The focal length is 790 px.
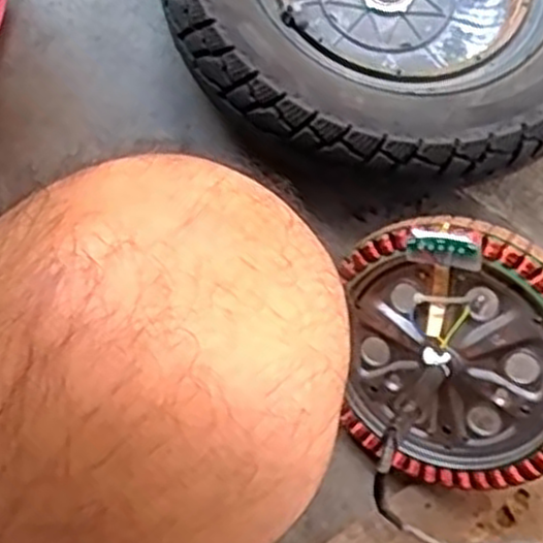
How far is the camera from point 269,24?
0.63 metres

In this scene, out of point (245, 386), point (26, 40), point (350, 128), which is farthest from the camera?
point (26, 40)

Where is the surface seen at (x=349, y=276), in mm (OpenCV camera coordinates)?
(56, 4, 594)

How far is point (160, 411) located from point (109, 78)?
59.3cm

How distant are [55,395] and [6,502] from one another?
0.03 metres

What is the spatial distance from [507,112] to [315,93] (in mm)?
147

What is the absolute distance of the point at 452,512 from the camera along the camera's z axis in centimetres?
64.2

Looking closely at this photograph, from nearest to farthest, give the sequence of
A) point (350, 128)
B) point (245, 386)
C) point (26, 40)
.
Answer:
point (245, 386) → point (350, 128) → point (26, 40)

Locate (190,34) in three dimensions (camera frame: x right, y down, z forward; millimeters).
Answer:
(-65, -187, 625)

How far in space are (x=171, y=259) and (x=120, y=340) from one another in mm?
23

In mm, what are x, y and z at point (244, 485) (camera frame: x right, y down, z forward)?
(-7, 49, 181)

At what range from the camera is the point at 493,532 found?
2.105 ft

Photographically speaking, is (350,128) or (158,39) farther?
(158,39)

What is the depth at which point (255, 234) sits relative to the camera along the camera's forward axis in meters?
0.20

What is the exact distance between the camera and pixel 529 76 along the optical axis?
65.0 cm

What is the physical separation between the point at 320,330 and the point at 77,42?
1.933 ft

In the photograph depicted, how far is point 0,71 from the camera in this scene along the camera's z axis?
27.04 inches

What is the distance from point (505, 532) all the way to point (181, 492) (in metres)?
0.53

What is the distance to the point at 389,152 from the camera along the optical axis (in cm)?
60.9

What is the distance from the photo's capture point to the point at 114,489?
175mm

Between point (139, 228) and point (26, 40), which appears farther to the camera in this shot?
point (26, 40)

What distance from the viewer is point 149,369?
0.17 metres

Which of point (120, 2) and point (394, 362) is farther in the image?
point (120, 2)
